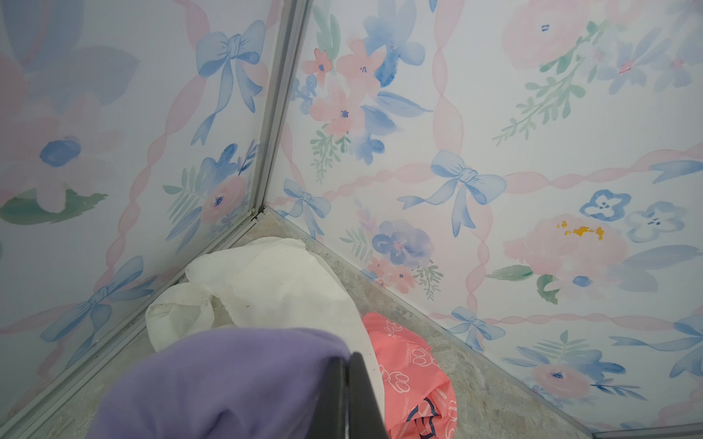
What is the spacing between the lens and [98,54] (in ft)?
0.72

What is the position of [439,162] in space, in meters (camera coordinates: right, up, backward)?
(0.184, 0.114, -0.486)

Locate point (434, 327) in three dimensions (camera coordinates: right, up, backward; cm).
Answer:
(24.9, -27.4, -69.7)

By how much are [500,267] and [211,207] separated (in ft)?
2.18

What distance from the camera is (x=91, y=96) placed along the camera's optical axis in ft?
0.76

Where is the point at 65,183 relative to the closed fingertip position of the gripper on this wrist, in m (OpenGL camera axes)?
(-0.288, 0.091, -0.158)

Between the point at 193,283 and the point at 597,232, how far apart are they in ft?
2.53

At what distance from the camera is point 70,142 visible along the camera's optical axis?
23.6cm

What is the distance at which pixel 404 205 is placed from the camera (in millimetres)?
567

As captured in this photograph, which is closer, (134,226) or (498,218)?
(134,226)

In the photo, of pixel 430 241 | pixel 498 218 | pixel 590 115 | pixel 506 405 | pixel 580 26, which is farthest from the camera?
pixel 506 405

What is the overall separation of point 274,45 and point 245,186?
314 millimetres

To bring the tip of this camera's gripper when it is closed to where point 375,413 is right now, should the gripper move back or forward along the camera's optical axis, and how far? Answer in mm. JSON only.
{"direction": "back", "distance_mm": 30}

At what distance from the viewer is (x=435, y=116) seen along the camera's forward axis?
0.45 metres

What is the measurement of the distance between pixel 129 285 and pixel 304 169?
403mm

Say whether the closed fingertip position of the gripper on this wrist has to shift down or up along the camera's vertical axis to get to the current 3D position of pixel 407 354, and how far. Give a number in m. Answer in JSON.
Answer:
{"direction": "down", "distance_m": 0.196}

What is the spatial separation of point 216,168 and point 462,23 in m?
0.48

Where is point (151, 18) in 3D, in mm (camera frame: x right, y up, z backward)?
(-194, 192, -244)

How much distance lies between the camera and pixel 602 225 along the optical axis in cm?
44.0

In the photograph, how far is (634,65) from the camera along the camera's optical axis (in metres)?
0.33

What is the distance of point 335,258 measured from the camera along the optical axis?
70.4 cm

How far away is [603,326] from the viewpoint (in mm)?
542

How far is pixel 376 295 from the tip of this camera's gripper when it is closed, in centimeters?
61.2

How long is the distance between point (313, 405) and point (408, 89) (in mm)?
465

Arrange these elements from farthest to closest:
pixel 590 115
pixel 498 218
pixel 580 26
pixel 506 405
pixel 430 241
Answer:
pixel 506 405 > pixel 430 241 > pixel 498 218 > pixel 590 115 > pixel 580 26

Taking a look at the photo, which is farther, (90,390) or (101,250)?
(90,390)

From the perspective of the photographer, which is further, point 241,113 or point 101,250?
point 241,113
